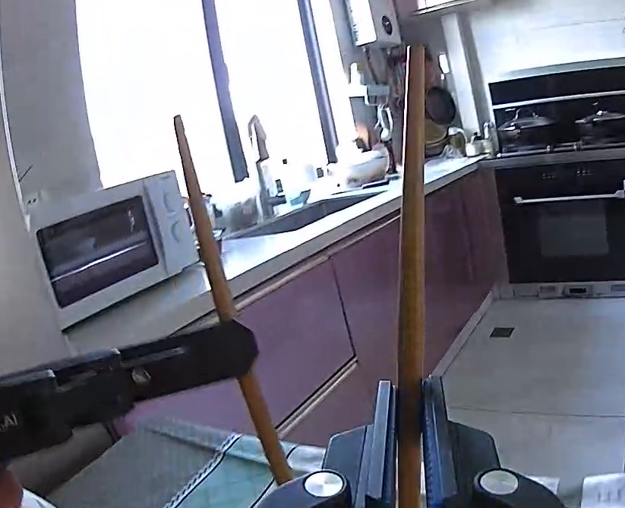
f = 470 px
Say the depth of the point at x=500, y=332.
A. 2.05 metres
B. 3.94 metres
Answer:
A. 2.05 metres
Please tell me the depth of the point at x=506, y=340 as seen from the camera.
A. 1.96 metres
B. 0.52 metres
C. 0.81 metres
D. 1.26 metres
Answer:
A. 1.96 metres
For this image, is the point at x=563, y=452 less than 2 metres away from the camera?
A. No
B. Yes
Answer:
B. Yes
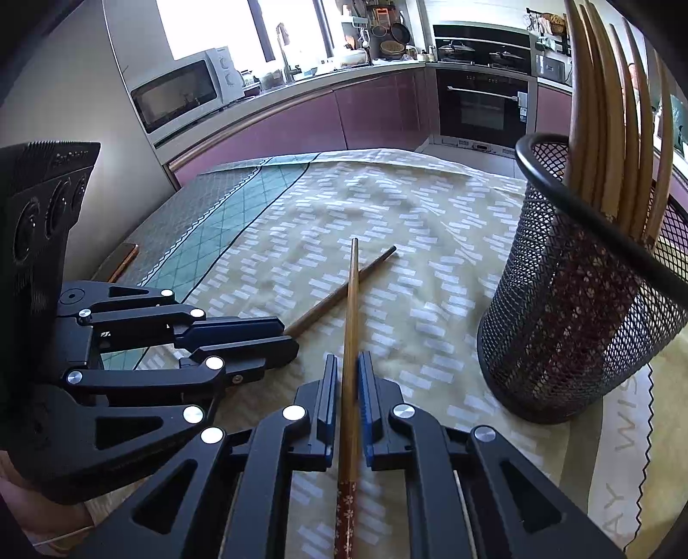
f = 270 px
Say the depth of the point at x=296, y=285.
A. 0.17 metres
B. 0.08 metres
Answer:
A. 0.17 metres
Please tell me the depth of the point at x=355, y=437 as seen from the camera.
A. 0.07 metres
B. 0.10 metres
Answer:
B. 0.10 metres
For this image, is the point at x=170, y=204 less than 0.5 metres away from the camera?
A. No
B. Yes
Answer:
B. Yes
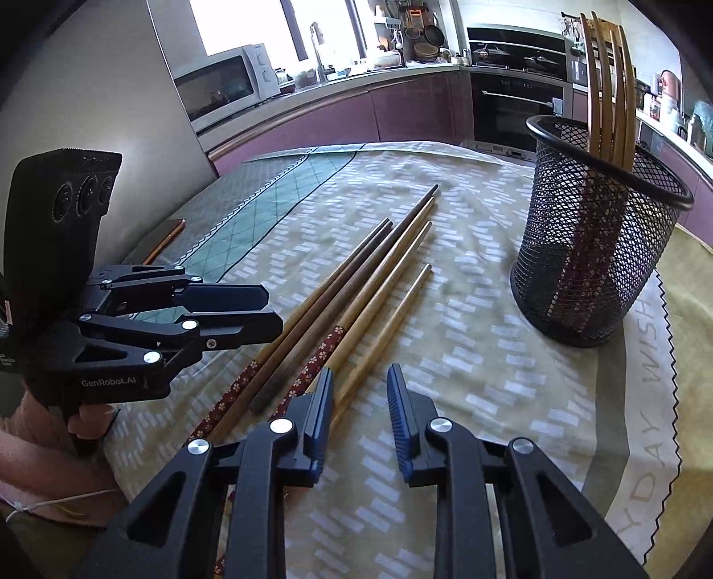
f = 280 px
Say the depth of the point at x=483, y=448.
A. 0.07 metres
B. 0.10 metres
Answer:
A. 0.07 metres
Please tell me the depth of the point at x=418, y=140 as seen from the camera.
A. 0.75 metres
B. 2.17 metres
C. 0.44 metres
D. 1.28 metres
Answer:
D. 1.28 metres
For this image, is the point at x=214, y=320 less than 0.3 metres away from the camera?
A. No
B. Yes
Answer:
B. Yes
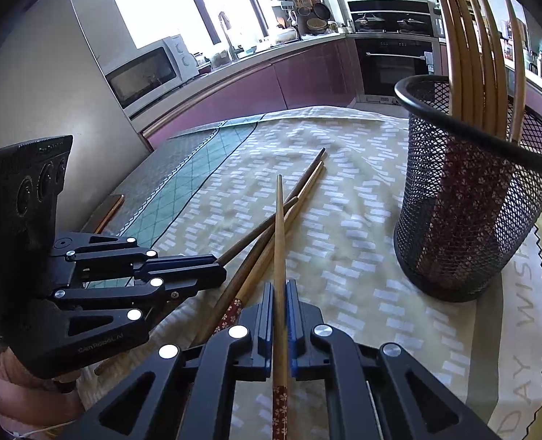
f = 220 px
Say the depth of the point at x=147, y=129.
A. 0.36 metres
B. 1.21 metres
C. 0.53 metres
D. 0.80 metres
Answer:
C. 0.53 metres
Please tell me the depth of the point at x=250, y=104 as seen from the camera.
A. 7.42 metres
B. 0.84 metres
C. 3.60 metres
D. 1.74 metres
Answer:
B. 0.84 metres
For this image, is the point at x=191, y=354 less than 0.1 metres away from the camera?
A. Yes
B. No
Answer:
A. Yes
